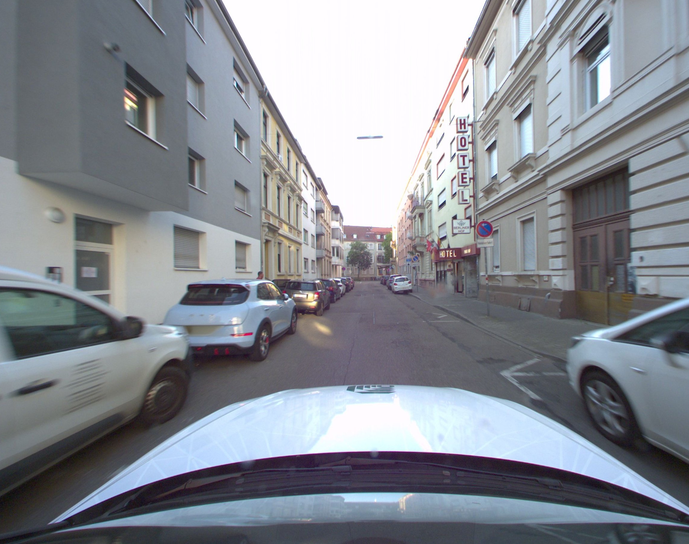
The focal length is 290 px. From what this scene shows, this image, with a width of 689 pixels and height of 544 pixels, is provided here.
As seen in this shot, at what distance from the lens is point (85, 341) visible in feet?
8.33

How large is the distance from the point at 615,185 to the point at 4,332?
10445 millimetres

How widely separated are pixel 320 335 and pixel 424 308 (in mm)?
7229

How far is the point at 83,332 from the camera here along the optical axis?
2729 millimetres

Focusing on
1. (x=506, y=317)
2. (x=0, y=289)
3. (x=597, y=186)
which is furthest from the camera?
(x=506, y=317)

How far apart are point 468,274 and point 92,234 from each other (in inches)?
679

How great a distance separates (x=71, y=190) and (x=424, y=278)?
89.8 feet

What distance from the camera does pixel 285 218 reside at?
838 inches

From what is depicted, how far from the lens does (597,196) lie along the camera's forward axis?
24.2ft

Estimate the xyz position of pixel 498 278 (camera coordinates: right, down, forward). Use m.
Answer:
(7.07, 0.28, 12.74)

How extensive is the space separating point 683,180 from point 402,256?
4739 cm

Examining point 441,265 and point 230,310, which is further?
point 441,265

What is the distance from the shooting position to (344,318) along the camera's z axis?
10834mm

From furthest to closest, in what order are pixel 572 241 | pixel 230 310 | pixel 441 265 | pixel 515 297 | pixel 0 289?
pixel 441 265 > pixel 515 297 > pixel 572 241 > pixel 230 310 > pixel 0 289

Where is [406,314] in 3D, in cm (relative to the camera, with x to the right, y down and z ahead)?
(253, 170, 1160)

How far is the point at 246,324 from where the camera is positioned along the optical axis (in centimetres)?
535

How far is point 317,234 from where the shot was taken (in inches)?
1344

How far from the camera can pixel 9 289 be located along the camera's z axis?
207cm

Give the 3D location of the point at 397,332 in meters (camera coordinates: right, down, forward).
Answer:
(1.47, 1.63, 7.84)

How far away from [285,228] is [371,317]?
1266 cm

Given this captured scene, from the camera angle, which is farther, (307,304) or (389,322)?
(307,304)

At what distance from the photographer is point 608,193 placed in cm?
696

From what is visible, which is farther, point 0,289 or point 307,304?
point 307,304
